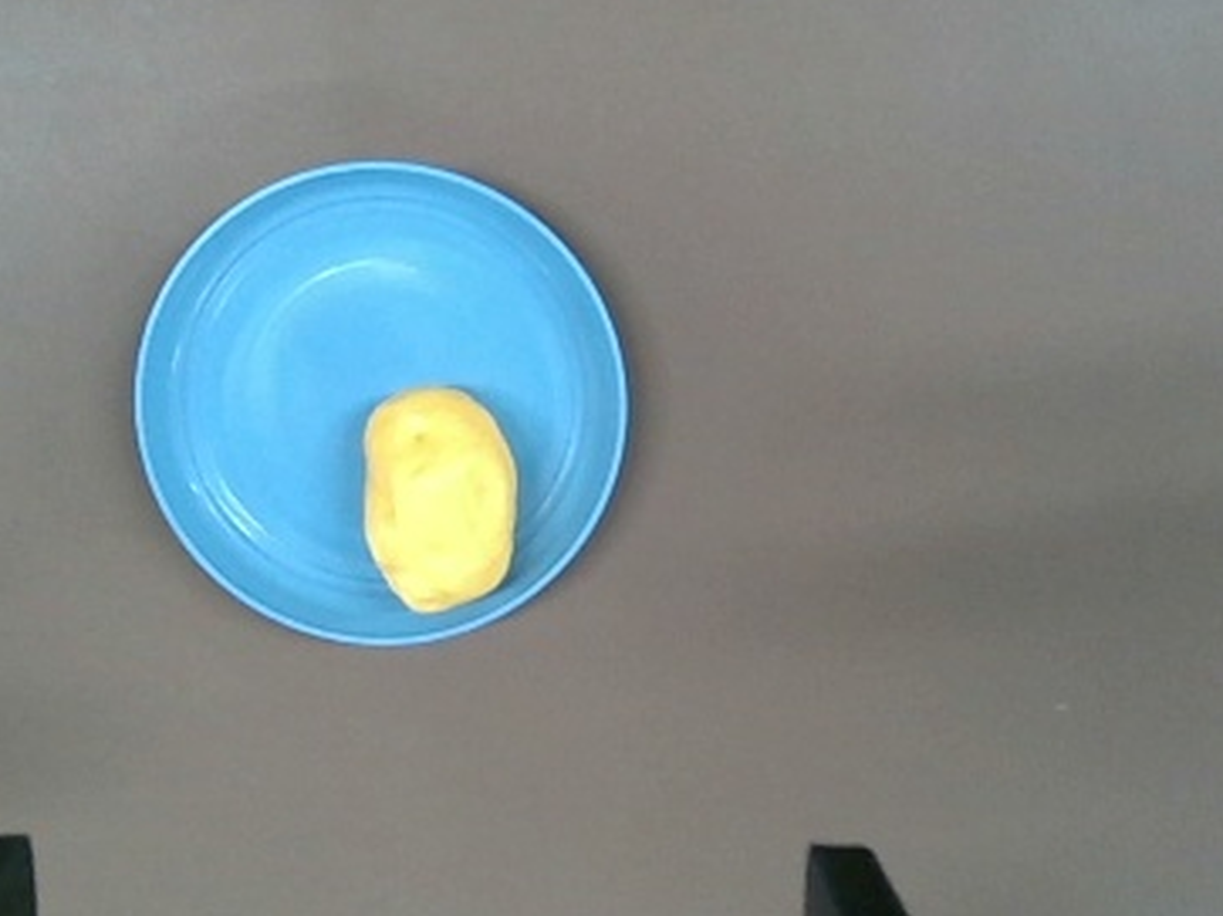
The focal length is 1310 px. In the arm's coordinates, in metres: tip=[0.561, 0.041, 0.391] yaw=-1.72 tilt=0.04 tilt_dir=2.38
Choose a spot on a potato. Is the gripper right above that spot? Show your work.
Potato: pixel (437, 454)
Going straight down, the gripper lands at: (502, 403)
Error right in the picture ≈ -0.025 m
Error up in the picture ≈ -0.014 m
Picture right, in the arm's axes = (cos(yaw), sin(yaw)) = (cos(-1.72), sin(-1.72)) = (-0.149, -0.989)
Picture up, in the arm's axes = (-sin(yaw), cos(yaw)) = (0.989, -0.149)
Move = error right · picture right + error up · picture up = -0.025 · (-0.149, -0.989) + (-0.014) · (0.989, -0.149) = (-0.010, 0.027) m
New position = tip + move = (0.561, 0.041) + (-0.010, 0.027) = (0.551, 0.068) m
Distance to move = √((-0.010)² + 0.027²) = 0.029 m
Lined up (within 0.02 m)? 0.029 ≥ 0.02, so no
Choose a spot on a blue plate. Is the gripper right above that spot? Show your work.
Blue plate: pixel (356, 285)
Going straight down, the gripper lands at: (502, 403)
Error right in the picture ≈ -0.060 m
Error up in the picture ≈ 0.050 m
Picture right, in the arm's axes = (cos(yaw), sin(yaw)) = (cos(-1.72), sin(-1.72)) = (-0.149, -0.989)
Picture up, in the arm's axes = (-sin(yaw), cos(yaw)) = (0.989, -0.149)
Move = error right · picture right + error up · picture up = -0.060 · (-0.149, -0.989) + 0.050 · (0.989, -0.149) = (0.058, 0.052) m
New position = tip + move = (0.561, 0.041) + (0.058, 0.052) = (0.619, 0.093) m
Distance to move = √(0.058² + 0.052²) = 0.078 m
Lined up (within 0.02 m)? 0.078 ≥ 0.02, so no
